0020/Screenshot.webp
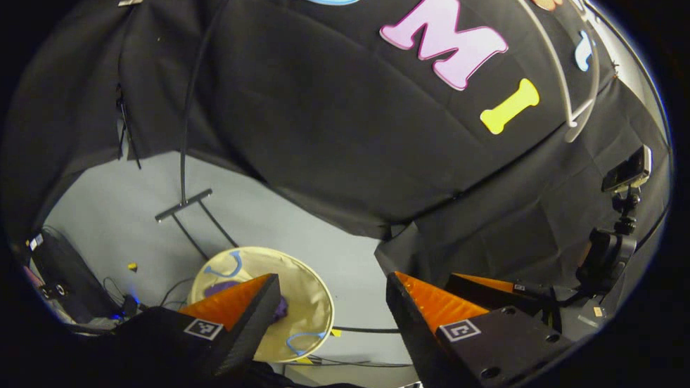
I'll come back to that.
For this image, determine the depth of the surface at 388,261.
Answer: 92.4 cm
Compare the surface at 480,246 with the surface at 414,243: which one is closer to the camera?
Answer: the surface at 480,246
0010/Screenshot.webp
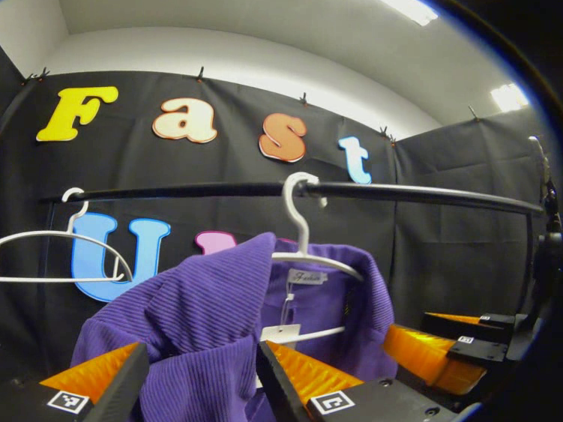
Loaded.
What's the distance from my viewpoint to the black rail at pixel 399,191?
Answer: 23.1 cm
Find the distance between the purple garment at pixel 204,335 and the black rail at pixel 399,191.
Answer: 23.4 cm
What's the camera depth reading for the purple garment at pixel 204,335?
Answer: 14.5 cm
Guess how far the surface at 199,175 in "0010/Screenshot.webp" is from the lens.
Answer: 75.9 cm
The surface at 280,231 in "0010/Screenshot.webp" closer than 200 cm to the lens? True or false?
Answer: true
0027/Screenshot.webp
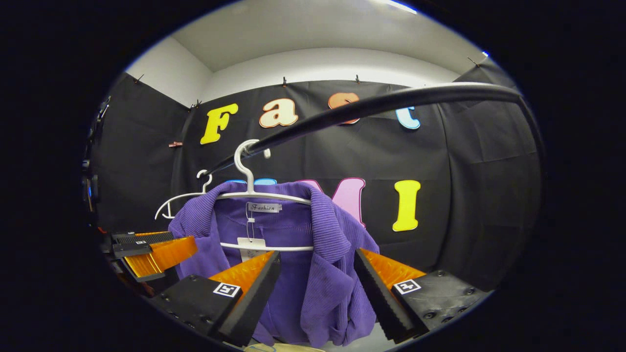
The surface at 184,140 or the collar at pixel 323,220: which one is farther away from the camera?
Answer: the surface at 184,140
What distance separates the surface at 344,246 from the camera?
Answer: 19.4 cm
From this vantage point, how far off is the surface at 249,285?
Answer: 7.5 cm
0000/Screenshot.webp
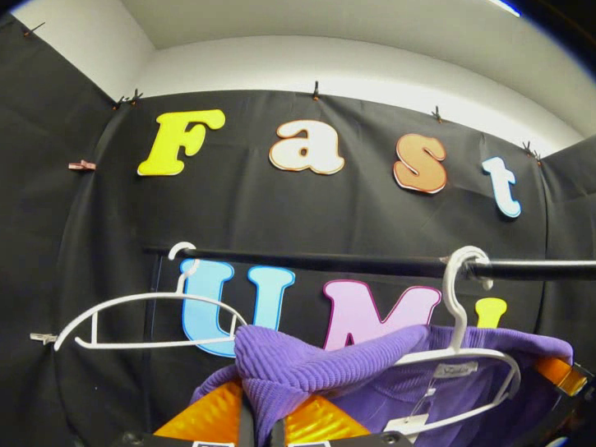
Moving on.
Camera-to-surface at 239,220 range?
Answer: 75.2 cm
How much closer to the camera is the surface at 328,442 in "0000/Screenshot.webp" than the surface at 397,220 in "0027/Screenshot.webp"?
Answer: 60.1 cm
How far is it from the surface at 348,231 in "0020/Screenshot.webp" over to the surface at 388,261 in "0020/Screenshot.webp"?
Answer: 23.4 cm
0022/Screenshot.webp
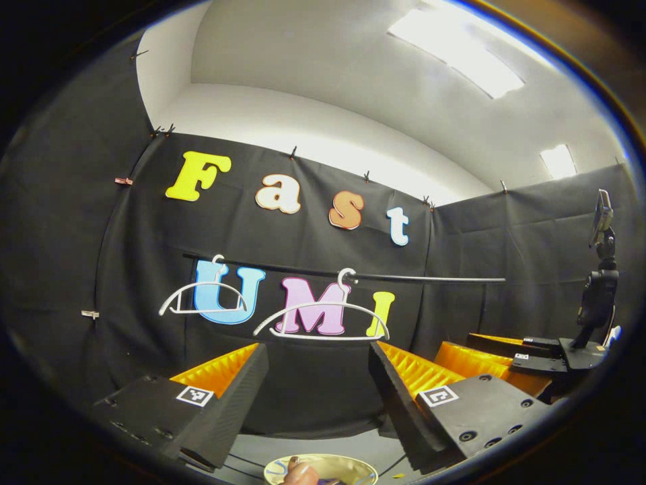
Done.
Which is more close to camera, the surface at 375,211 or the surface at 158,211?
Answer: the surface at 158,211
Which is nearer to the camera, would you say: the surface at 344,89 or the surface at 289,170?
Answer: the surface at 289,170
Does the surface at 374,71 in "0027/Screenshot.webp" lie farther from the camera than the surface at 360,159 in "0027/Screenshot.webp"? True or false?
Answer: true
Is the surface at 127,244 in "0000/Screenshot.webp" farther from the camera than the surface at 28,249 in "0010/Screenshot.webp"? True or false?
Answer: true
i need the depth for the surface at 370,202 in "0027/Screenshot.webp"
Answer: 68.0 cm
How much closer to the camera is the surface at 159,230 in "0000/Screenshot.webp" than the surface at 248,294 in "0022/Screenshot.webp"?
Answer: 12.7 cm
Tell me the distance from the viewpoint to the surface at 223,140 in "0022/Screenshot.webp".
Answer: 99.2 cm
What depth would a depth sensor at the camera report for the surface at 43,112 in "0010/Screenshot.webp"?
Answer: 54.0 cm
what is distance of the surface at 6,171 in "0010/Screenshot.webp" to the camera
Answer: 42.7 cm
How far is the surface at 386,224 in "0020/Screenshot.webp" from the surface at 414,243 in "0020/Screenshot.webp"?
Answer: 17.2 cm
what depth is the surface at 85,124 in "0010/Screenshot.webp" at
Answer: 61.5 cm
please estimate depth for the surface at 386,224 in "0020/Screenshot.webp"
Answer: 98.2 cm
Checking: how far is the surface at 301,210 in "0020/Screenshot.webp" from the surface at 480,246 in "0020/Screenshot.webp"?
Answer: 75.4 cm
